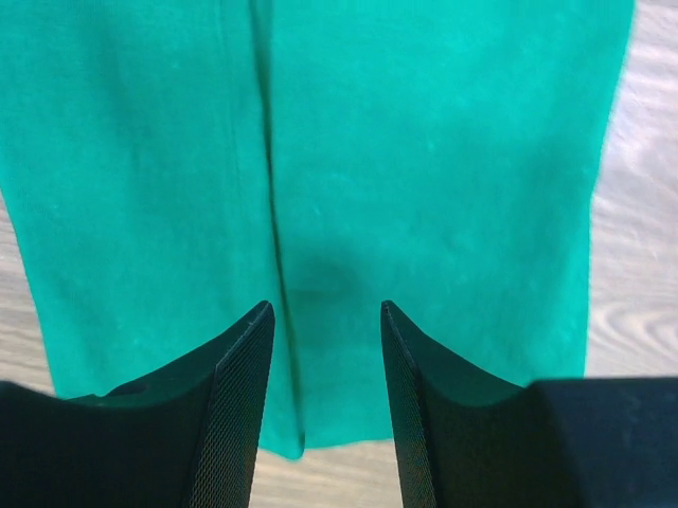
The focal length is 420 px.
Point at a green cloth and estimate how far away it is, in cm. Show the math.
Position in the image: (325, 159)
Edges: (15, 229), (588, 229)
Size in pixels = 588 - 15 = 573 px
True size ≈ 23.4 cm
Depth = focal length * true size / size in pixels = 420 * 23.4 / 573 = 17.2 cm
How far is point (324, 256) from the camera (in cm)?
17.2
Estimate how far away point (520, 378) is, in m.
0.194
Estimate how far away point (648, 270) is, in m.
0.181
